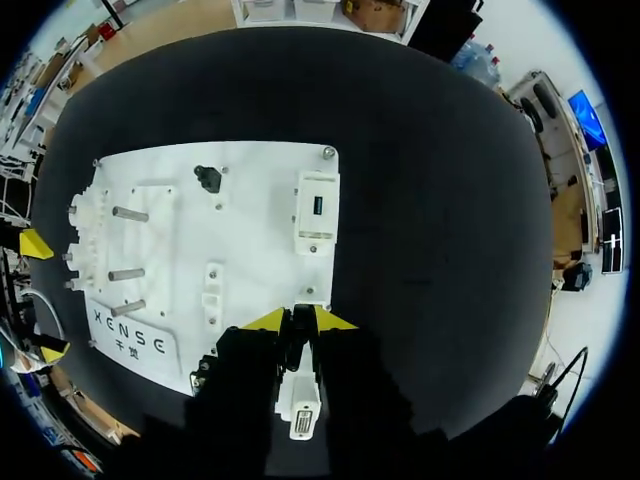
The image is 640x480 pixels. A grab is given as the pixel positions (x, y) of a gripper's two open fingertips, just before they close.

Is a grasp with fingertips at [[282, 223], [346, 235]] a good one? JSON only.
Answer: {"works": true}

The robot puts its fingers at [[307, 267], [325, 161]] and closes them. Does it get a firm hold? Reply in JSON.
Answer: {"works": true}

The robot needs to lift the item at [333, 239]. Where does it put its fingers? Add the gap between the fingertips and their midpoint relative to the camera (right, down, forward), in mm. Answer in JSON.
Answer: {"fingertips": [[282, 209], [348, 212]], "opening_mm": 50, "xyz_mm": [5, -18, 159]}

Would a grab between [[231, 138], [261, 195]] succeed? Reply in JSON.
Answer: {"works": false, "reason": "misses"}

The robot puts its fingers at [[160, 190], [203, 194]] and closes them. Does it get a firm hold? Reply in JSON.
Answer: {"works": false, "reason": "finger_hits_object"}

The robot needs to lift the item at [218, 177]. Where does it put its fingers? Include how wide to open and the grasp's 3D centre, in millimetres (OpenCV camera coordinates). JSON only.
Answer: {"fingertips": [[198, 184], [233, 186]], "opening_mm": 31, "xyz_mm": [-70, -37, 146]}

